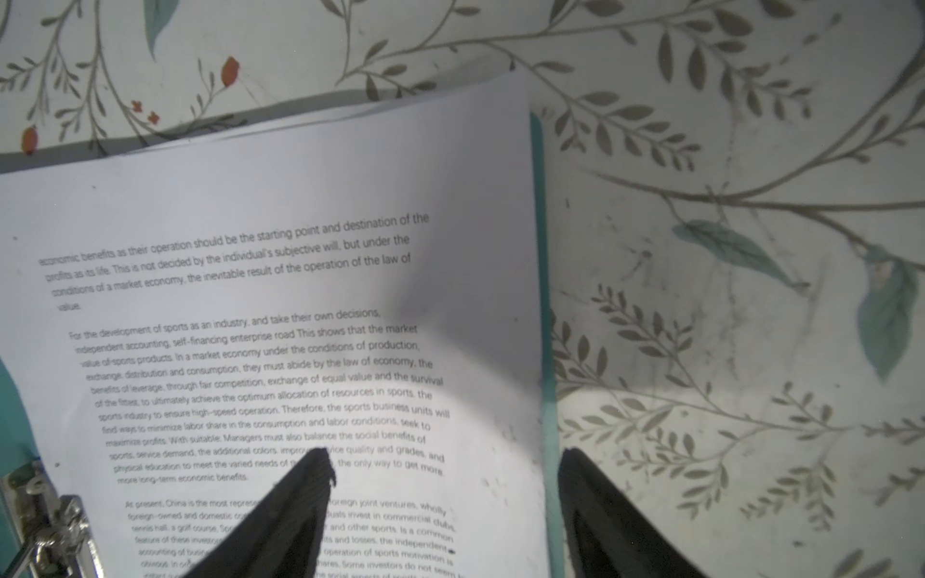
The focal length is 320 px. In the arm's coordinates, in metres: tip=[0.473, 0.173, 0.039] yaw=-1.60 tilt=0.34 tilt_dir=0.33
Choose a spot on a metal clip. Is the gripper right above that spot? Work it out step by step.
Metal clip: at (62, 546)
Where the gripper would land: (450, 421)
Gap right in the picture ~ -0.178 m
Gap up in the picture ~ -0.069 m
Picture right, in the arm's axes = (cos(yaw), sin(yaw)) = (cos(-1.60), sin(-1.60)) = (-0.029, -1.000)
Picture up, in the arm's axes = (-sin(yaw), cos(yaw)) = (1.000, -0.029)
Move = gap right * picture right + gap up * picture up = -0.178 * (-0.029, -1.000) + (-0.069) * (1.000, -0.029) = (-0.064, 0.180) m
New position = tip + move = (0.473, 0.173) + (-0.064, 0.180) = (0.409, 0.353) m
Distance to move = sqrt((-0.064)**2 + 0.180**2) = 0.191 m
Lined up (within 0.02 m)? 0.191 >= 0.02, so no
